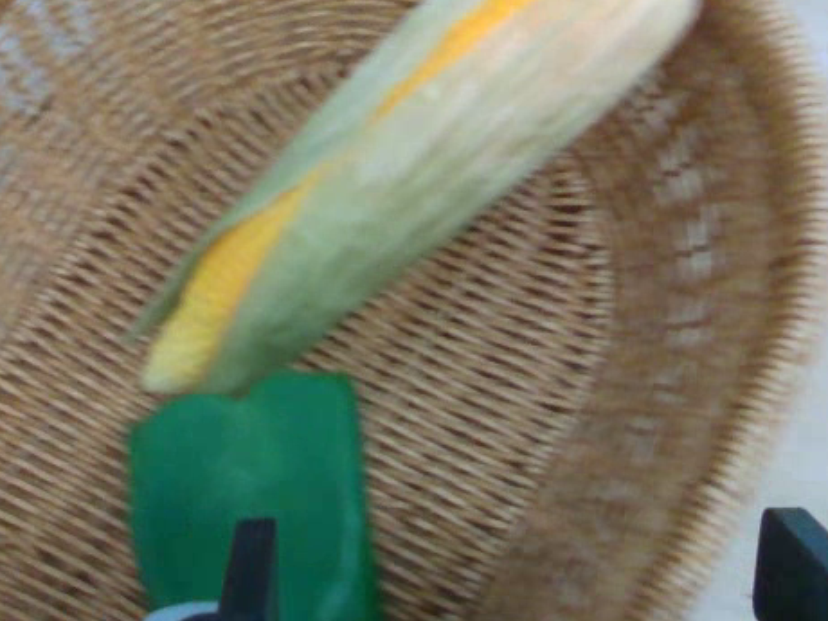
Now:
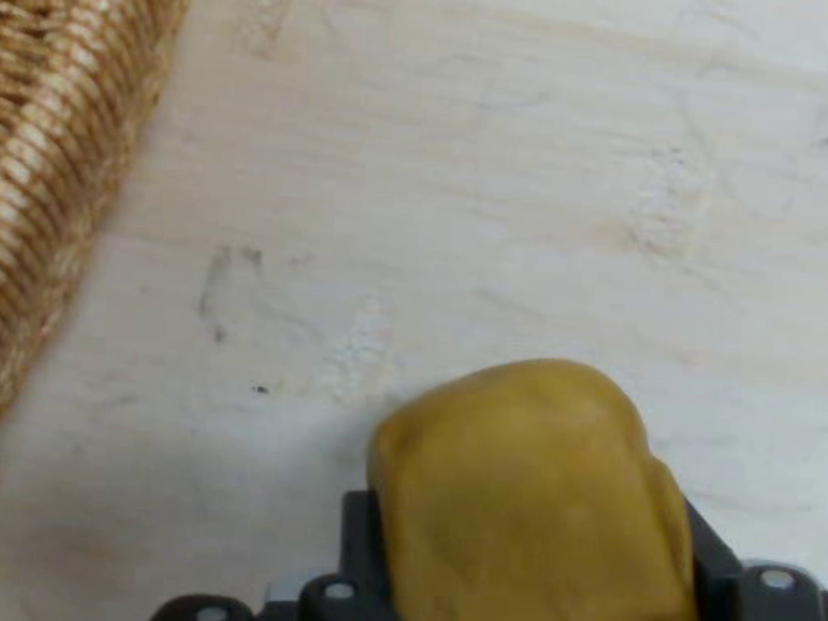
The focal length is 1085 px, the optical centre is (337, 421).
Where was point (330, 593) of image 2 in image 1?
on the gripper
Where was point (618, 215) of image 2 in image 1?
out of view
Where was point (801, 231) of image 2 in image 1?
out of view
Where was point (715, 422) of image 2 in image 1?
out of view
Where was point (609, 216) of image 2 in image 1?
out of view
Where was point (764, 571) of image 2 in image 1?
out of view
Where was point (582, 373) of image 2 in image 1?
out of view
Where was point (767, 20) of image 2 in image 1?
out of view
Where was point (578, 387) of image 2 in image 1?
out of view
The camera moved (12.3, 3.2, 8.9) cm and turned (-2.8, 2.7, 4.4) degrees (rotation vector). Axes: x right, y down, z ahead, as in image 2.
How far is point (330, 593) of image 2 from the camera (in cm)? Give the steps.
Same point in image 1: it moves with the camera, so can't triangulate
Estimated depth ≈ 14.5 cm
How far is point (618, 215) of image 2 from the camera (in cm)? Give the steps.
Same point in image 1: out of view, so can't triangulate
Estimated depth ≈ 22.9 cm
